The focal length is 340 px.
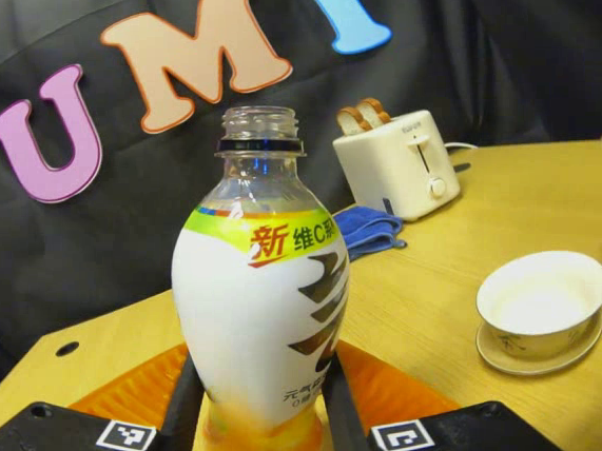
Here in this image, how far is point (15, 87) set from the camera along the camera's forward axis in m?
0.502

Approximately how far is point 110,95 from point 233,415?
733 mm

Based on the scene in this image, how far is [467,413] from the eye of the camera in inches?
2.94

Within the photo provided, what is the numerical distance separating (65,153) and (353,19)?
30.81 inches

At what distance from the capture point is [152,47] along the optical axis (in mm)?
590

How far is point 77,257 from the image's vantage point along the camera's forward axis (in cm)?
62.6

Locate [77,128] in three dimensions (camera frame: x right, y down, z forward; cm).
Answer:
(-48.1, -23.3, 58.4)

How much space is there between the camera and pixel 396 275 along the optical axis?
370 millimetres

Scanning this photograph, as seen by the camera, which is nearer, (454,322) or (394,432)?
(394,432)

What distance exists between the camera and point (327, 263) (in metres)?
0.096

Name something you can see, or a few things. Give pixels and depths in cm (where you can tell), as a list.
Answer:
- water bottle (261, 308)
- teacup (543, 304): 15.3 cm
- desk (539, 213): 37.0 cm

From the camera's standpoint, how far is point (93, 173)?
2.018ft

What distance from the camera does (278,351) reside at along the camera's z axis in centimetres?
9.4

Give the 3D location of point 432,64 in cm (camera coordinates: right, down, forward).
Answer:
(37.2, -48.0, 76.8)

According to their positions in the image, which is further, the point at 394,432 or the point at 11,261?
the point at 11,261

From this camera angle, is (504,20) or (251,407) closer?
(251,407)

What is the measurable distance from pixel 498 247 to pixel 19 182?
0.892m

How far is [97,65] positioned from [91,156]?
238 mm
